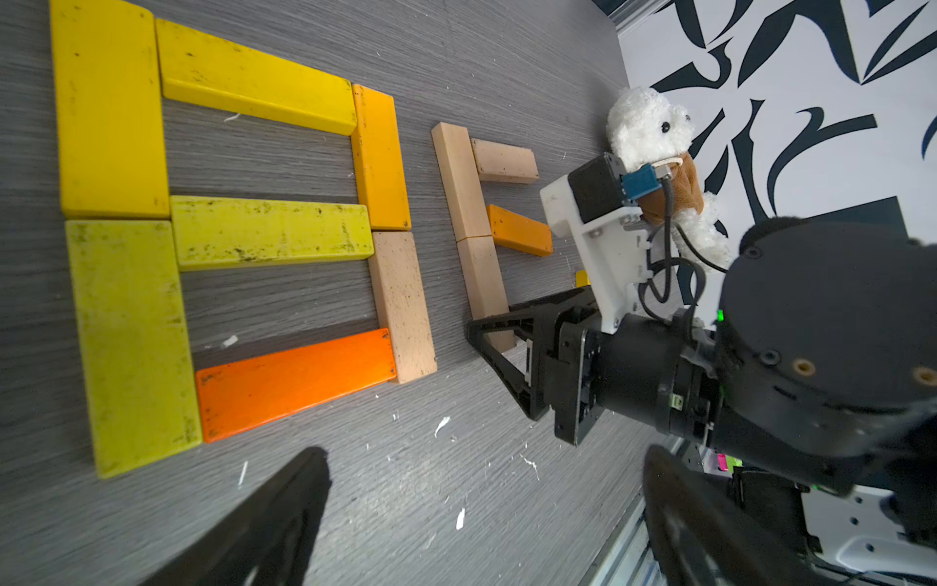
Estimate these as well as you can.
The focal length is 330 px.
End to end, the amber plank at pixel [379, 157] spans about 0.09 metres.
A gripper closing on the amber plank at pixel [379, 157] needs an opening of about 0.03 metres.
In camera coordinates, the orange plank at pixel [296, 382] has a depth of 0.16 metres.
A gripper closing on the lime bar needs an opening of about 0.03 metres.
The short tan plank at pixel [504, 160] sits 0.31 metres from the camera.
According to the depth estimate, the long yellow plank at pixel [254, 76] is 0.17 metres from the camera.
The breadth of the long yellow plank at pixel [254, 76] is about 0.03 metres.
